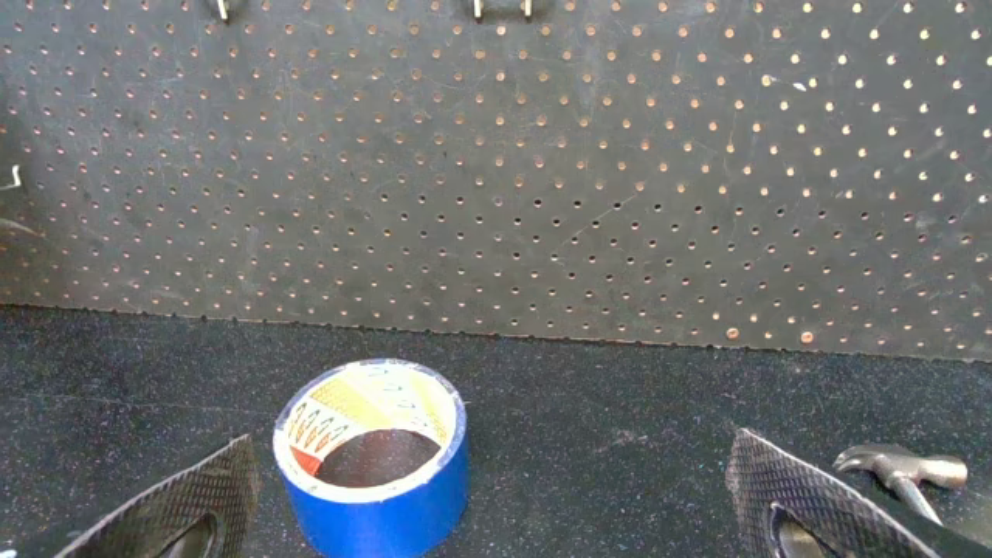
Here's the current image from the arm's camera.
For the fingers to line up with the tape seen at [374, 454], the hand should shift 7.1 cm left.
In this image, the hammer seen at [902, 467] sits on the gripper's right.
